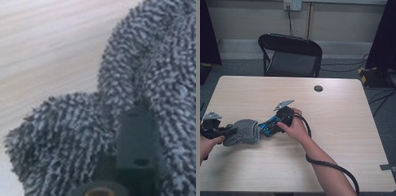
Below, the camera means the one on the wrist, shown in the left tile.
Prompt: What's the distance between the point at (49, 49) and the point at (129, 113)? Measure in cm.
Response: 11.8 centimeters.

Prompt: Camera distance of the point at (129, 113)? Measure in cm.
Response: 9.3 centimeters.

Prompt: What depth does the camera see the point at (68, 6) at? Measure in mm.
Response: 220 millimeters.

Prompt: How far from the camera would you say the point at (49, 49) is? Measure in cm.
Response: 20.3 centimeters.

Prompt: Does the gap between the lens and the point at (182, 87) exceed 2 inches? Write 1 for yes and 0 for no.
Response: 1

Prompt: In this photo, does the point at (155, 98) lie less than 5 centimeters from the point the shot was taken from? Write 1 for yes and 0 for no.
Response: 0

